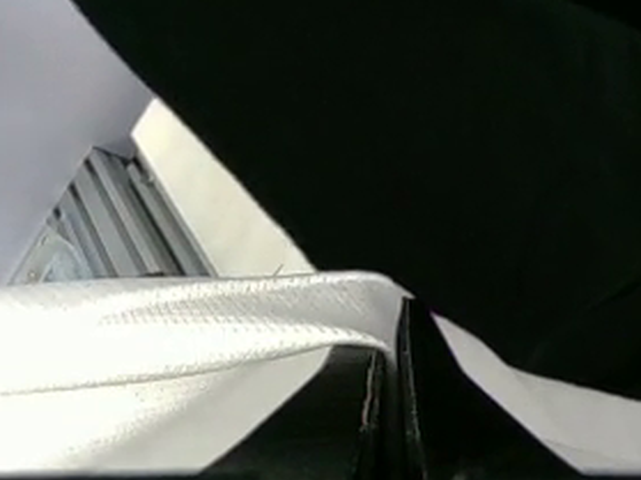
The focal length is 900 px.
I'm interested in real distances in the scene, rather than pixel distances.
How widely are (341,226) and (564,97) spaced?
0.068 meters

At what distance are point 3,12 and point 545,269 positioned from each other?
635 millimetres

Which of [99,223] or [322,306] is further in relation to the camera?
[99,223]

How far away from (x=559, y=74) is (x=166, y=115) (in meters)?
0.611

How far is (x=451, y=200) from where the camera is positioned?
225 mm

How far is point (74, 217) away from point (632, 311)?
623 mm

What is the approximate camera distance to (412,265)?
0.230 m

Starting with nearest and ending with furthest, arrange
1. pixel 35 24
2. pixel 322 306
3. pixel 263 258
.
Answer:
pixel 322 306, pixel 263 258, pixel 35 24

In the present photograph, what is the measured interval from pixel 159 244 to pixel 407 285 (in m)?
0.552

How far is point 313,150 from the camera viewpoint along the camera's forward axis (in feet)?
0.654

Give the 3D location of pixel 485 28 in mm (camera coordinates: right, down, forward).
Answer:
(39, -49, 205)

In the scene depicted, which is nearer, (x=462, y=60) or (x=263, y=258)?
(x=462, y=60)

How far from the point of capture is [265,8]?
17.6 cm

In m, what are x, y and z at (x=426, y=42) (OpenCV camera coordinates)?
(0.024, -0.044, 0.198)

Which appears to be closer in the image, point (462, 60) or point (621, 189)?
point (462, 60)

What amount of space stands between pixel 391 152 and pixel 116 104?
0.692 meters

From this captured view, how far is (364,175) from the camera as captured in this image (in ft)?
0.683

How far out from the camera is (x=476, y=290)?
24.5 cm

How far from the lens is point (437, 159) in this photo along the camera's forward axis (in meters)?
0.216

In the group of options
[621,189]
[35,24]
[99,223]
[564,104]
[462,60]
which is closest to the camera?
[462,60]

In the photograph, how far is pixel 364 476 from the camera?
8.2 cm

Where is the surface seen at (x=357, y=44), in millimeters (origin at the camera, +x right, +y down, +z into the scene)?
(8, -42, 190)

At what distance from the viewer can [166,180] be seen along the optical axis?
0.770 m
